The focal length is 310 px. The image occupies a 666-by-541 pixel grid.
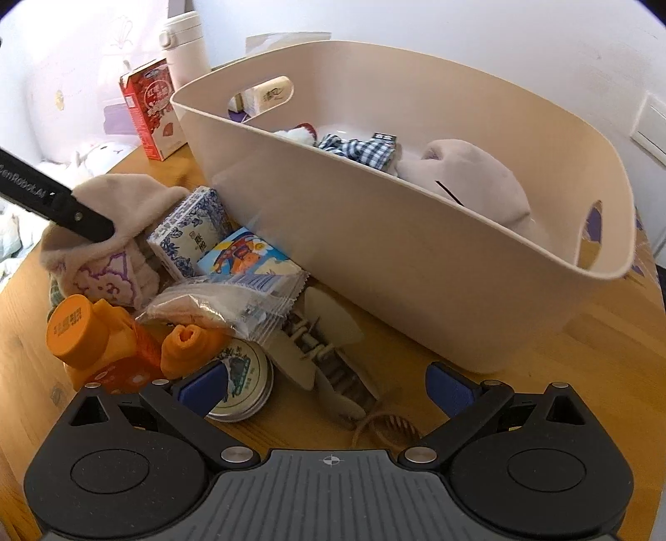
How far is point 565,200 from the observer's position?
0.195 meters

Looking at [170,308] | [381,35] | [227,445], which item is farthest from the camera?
[381,35]

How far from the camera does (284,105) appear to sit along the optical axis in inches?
10.30

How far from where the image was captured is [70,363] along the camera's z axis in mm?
111

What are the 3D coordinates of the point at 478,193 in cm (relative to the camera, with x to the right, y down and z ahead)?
(9.8, -6.2, 17.9)

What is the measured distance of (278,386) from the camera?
0.171 m

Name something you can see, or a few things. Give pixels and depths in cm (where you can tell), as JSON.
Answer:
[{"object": "round tin", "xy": [241, 382], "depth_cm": 15.7}, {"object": "clear snack bag", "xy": [233, 303]}, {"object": "cartoon pack", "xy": [246, 256], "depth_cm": 19.6}, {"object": "bin", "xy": [416, 258], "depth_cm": 11.9}, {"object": "blue-patterned tissue pack", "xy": [187, 232], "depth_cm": 18.9}, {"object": "orange bottle", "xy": [96, 345], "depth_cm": 12.0}]

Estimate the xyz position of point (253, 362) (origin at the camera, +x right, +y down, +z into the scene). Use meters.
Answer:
(-0.040, 0.040, 0.161)

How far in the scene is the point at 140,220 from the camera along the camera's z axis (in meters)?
0.183

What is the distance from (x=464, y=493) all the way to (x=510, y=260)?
0.231 feet

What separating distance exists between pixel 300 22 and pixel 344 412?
56.1cm

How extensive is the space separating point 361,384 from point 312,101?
0.874ft

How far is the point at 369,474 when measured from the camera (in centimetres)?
5.1

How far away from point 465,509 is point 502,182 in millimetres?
202

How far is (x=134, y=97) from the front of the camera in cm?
25.0

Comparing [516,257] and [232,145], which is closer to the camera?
[516,257]

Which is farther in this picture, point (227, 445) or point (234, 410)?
point (234, 410)

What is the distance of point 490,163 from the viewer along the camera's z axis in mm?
176
